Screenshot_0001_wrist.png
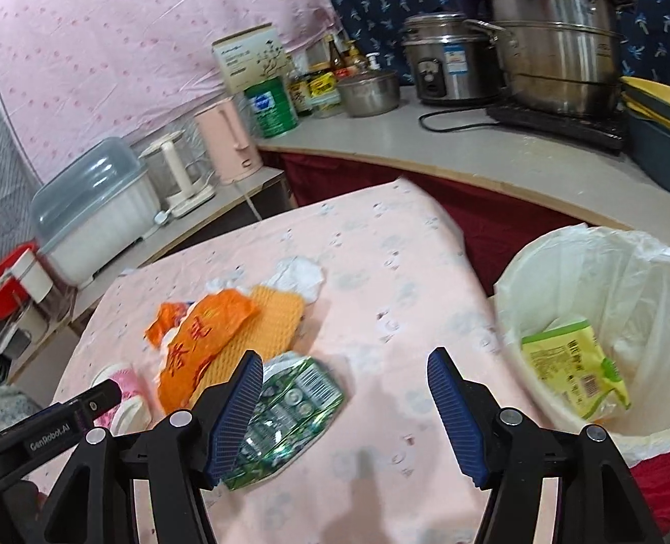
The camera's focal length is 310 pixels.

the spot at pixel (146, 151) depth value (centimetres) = 72.5
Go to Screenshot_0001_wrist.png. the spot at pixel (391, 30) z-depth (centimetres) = 91.9
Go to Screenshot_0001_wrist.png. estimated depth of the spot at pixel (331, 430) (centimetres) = 22.5
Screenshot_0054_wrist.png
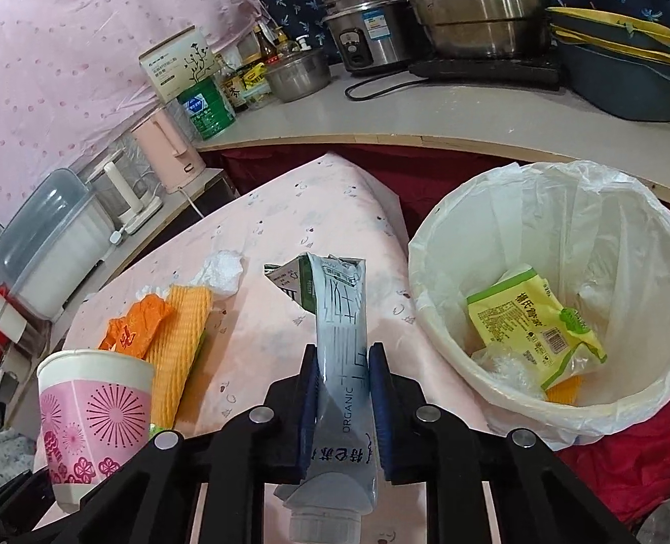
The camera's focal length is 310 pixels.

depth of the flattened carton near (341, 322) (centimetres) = 11.9
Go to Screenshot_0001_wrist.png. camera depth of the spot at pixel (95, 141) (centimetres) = 72.0
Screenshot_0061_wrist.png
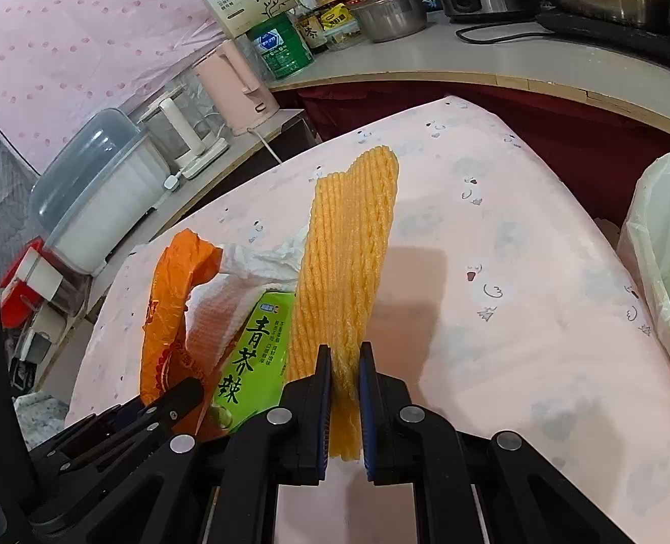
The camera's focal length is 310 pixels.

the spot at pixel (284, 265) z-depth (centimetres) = 23.2
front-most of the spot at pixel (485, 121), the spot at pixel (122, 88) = spot at pixel (485, 121)
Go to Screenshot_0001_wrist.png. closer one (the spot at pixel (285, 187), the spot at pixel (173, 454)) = spot at pixel (173, 454)
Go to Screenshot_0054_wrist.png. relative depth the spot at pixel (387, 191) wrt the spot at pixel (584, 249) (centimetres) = 21.8
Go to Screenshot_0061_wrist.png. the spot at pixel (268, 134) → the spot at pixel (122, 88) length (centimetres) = 52.5
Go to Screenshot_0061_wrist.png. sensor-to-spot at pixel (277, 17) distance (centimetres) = 63.9
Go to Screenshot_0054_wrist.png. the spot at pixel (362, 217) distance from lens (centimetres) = 32.7
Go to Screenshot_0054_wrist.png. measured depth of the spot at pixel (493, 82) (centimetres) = 42.0
